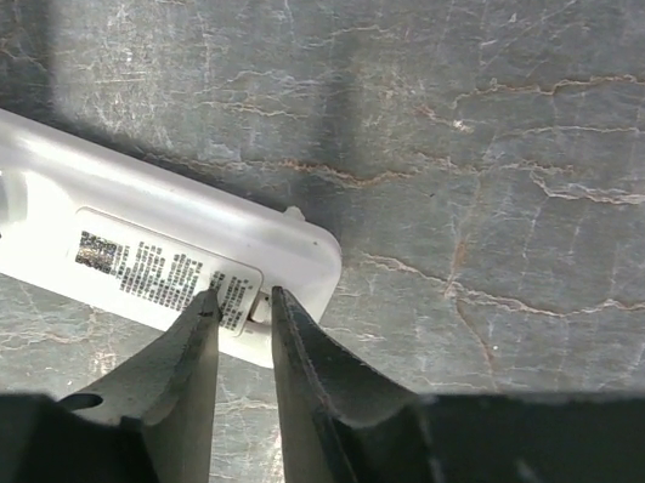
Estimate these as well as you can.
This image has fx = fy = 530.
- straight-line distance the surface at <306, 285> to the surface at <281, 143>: 43 mm
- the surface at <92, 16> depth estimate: 139 mm
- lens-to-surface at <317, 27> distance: 143 mm
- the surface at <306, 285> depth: 154 mm
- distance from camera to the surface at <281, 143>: 156 mm
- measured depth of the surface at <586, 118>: 157 mm
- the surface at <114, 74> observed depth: 146 mm
